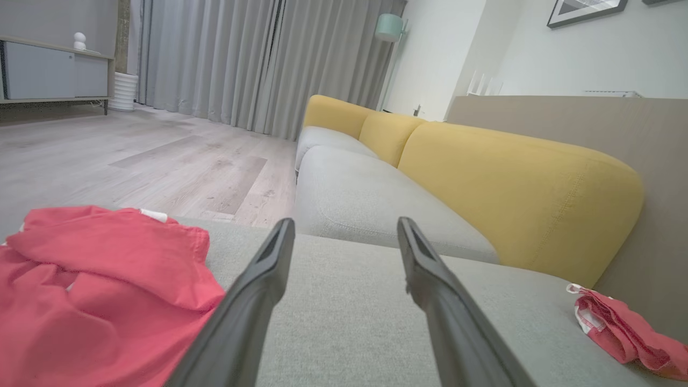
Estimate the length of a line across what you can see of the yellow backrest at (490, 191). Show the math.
Physical span ≈ 109.5 cm
Edge pixels: (398, 166), (630, 229)
Span in pixels = sqrt((630 - 398)^2 + (229 - 166)^2) = 240 px
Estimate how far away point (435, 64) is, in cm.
212.1
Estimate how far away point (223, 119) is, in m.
3.309
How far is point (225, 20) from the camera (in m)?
2.940
